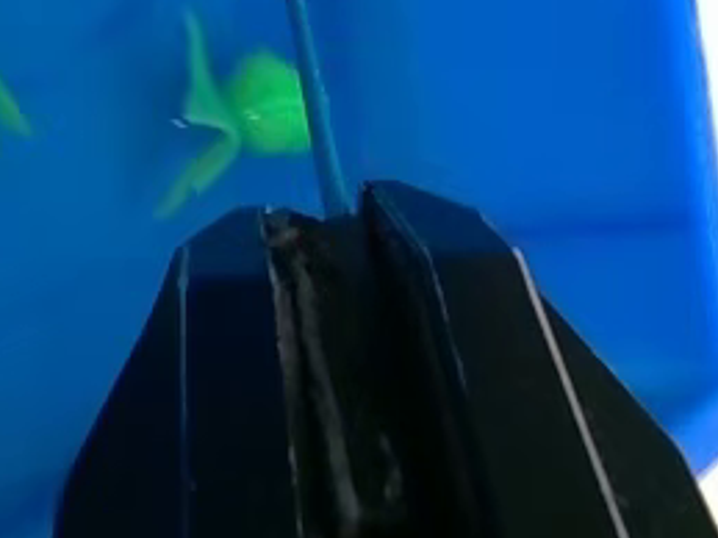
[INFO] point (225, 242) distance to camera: 7.9 cm
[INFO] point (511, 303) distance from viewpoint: 7.2 cm
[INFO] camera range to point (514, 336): 7.0 cm
